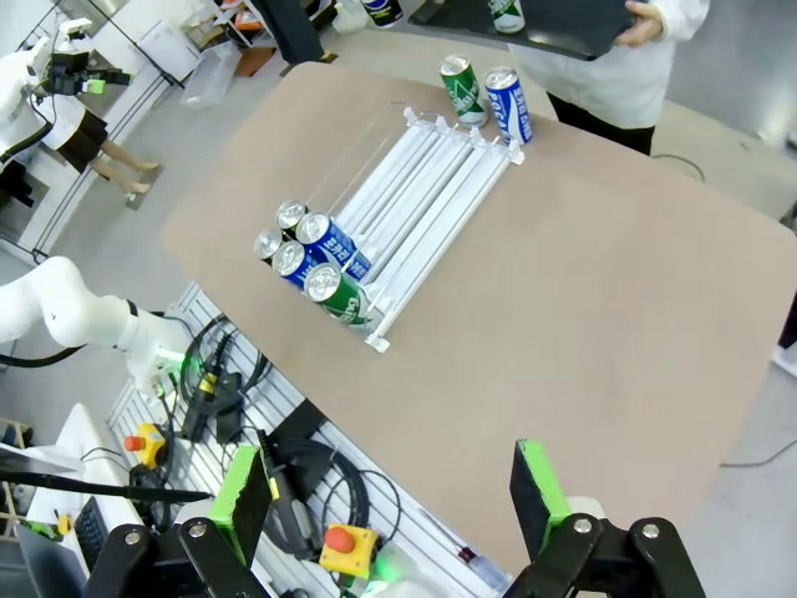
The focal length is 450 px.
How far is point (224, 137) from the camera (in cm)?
276.0
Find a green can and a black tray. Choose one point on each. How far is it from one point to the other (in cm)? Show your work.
Green can: pixel (330, 287), depth ≈ 54.6 cm
Black tray: pixel (570, 28), depth ≈ 59.1 cm
Gap across the image ≈ 55.5 cm
Depth gap = 59.1 − 54.6 = 4.5 cm
Total distance = √(gap across the image² + depth gap²) = √(55.5² + 4.5²) = 55.7 cm
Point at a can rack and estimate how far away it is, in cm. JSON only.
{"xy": [407, 211], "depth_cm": 71.6}
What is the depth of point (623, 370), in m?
0.512
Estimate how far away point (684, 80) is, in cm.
158.4
